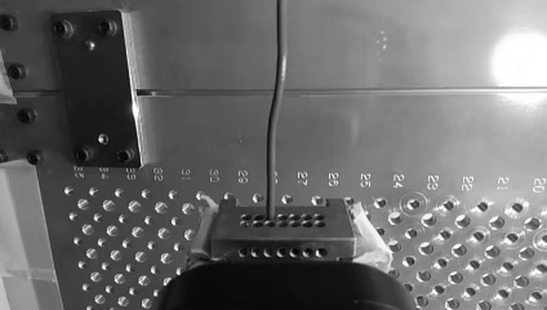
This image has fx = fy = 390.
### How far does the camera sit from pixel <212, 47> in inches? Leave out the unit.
9.3

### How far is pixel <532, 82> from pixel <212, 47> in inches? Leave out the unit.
7.2

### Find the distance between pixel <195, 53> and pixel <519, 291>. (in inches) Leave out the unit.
10.0

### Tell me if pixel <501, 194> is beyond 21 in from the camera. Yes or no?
No

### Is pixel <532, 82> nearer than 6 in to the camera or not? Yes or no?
No

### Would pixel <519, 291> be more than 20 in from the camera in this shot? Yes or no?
No

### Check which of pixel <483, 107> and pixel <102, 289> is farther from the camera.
pixel <102, 289>

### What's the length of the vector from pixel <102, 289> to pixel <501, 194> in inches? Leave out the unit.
11.4

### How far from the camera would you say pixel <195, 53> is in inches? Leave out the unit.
9.5

